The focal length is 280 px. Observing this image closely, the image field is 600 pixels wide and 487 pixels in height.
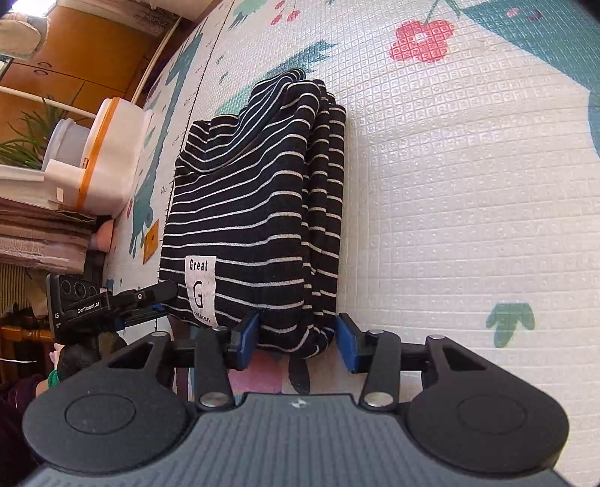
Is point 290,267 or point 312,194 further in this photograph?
point 312,194

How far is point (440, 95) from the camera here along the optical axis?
16.0cm

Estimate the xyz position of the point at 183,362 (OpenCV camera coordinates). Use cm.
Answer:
(-3.9, 3.9, 8.7)

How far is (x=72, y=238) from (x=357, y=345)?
898 millimetres

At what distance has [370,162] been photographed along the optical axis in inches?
7.48

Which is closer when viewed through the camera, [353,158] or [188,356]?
[188,356]

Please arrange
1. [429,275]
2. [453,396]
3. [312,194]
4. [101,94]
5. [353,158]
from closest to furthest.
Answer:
[453,396]
[429,275]
[312,194]
[353,158]
[101,94]

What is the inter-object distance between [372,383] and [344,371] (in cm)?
10.4

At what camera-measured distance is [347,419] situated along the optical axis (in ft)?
0.158

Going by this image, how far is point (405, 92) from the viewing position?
182 millimetres

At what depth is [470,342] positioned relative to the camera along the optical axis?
11.4 centimetres

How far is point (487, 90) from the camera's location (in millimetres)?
133

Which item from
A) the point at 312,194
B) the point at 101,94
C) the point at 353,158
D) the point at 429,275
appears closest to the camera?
the point at 429,275

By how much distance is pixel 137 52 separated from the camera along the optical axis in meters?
1.297

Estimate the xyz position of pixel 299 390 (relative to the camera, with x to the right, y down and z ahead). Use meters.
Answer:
(0.002, 0.095, 0.175)

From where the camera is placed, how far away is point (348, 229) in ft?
0.617

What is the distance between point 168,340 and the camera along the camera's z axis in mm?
85

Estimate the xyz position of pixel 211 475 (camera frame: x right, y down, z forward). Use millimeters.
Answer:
(-14, 36, 33)

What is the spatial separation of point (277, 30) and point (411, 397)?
19.90 inches

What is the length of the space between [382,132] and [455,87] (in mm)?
70

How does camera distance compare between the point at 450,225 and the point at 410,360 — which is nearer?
the point at 410,360

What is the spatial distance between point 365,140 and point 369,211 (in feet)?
0.205

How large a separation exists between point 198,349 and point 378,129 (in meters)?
0.192
